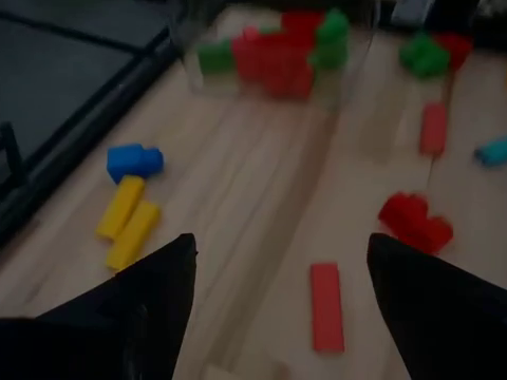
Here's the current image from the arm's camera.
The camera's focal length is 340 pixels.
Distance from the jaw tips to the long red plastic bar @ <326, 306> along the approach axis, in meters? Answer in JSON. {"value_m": 0.149}
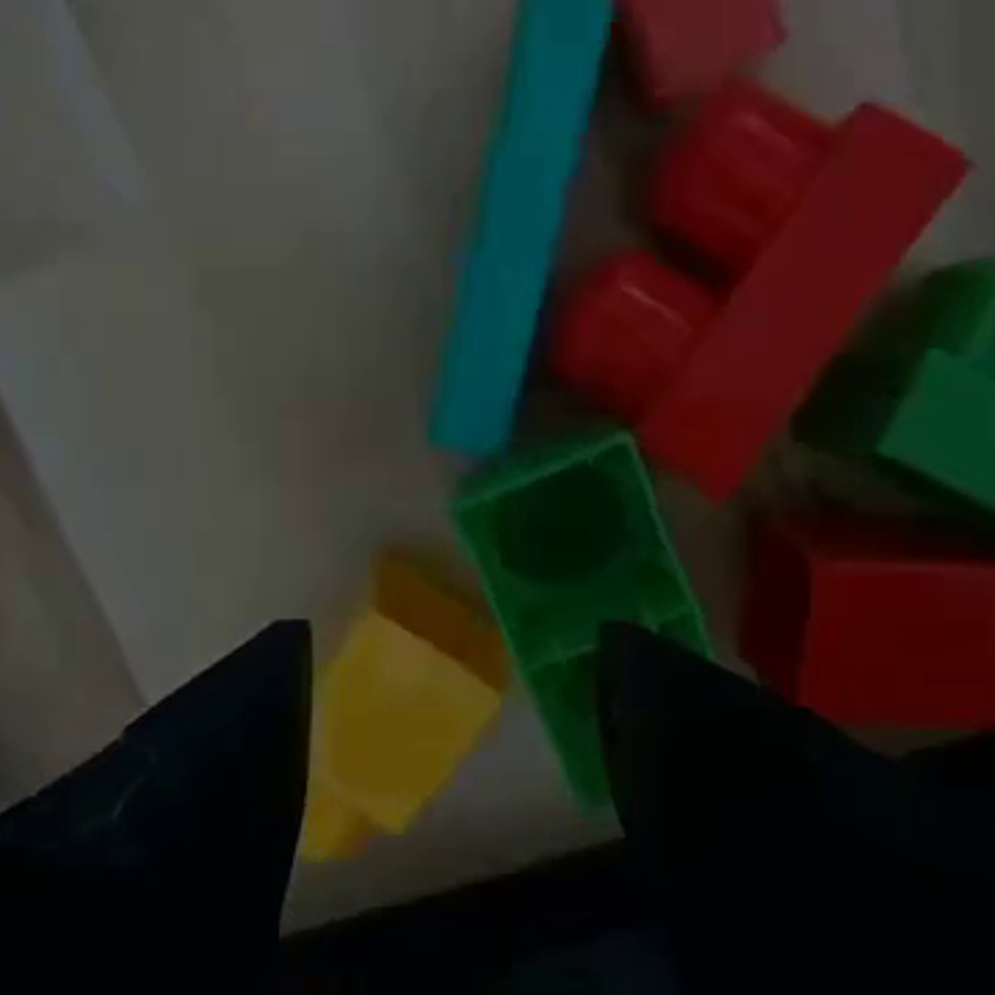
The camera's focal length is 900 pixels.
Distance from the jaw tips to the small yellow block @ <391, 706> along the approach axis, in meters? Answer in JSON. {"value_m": 0.047}
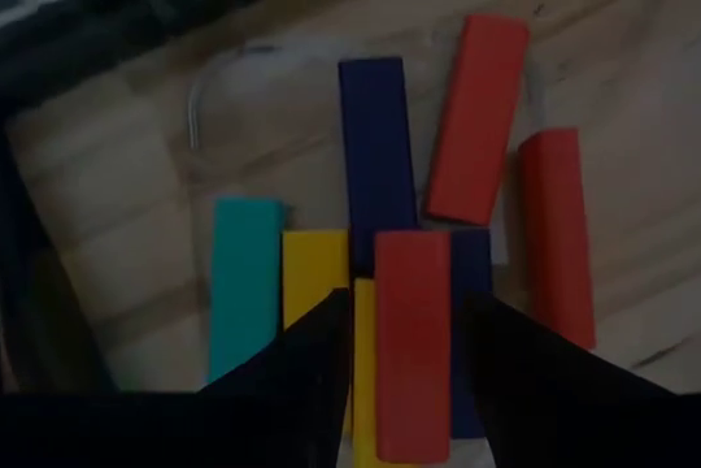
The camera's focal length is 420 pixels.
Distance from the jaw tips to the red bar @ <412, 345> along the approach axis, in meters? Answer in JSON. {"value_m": 0.021}
